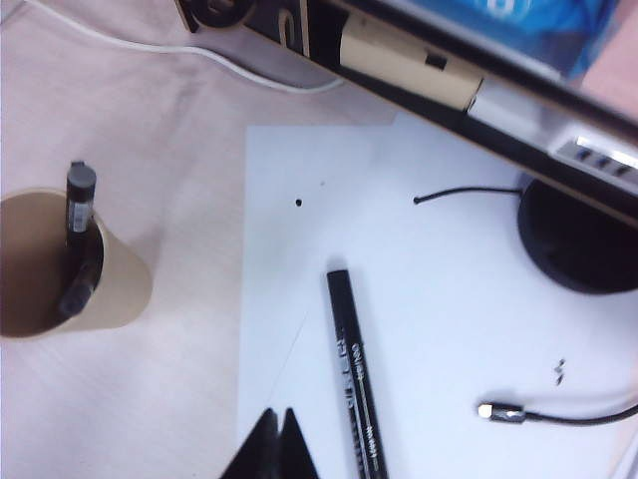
How far does the marker located at (369, 451) sit from the gripper fingertips? In inches, please. Digits only.
7.8
